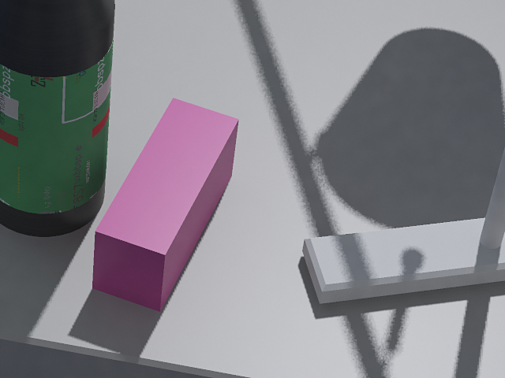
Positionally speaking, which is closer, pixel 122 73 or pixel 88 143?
pixel 88 143

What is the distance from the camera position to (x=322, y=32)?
0.93m

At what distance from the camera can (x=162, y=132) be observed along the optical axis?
825mm

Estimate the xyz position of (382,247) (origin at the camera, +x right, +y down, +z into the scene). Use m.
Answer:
(0.056, 0.025, 0.824)

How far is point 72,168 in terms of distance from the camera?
79.9 centimetres

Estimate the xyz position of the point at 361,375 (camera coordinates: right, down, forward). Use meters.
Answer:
(0.045, 0.077, 0.791)

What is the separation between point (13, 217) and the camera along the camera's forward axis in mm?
820

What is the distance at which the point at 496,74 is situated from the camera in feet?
3.03

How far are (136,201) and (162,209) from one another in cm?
1.2

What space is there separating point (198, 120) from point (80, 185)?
0.198 ft

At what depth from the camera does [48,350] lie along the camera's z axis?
2.590 ft

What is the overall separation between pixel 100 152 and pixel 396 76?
6.87 inches

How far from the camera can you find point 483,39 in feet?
3.08

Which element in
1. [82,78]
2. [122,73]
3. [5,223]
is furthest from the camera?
[122,73]

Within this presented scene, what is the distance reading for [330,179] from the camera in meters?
0.87

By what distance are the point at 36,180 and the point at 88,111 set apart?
41mm

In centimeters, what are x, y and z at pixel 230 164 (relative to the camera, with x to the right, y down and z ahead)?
(-1.0, -1.1, 84.9)

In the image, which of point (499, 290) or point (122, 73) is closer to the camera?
point (499, 290)

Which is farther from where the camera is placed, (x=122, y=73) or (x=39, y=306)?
(x=122, y=73)

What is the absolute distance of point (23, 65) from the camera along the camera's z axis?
754 mm

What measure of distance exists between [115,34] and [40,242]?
138 mm

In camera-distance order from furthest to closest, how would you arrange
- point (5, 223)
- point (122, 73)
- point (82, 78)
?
point (122, 73) > point (5, 223) > point (82, 78)

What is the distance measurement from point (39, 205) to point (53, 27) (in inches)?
3.89
